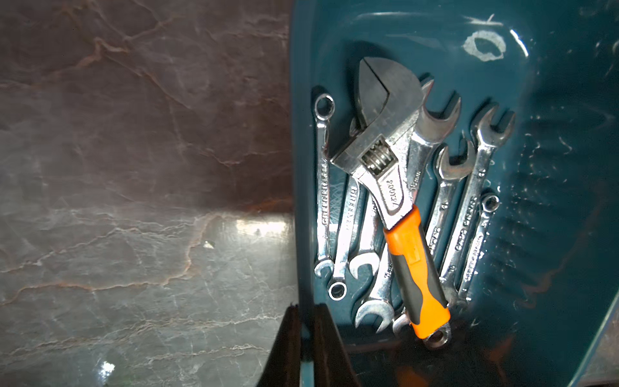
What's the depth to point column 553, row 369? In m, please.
0.134
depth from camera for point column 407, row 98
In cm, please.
11.1
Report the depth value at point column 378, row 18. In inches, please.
4.4
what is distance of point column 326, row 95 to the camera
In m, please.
0.115
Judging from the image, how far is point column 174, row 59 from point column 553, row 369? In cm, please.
27.6
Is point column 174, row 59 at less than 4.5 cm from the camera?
Nope
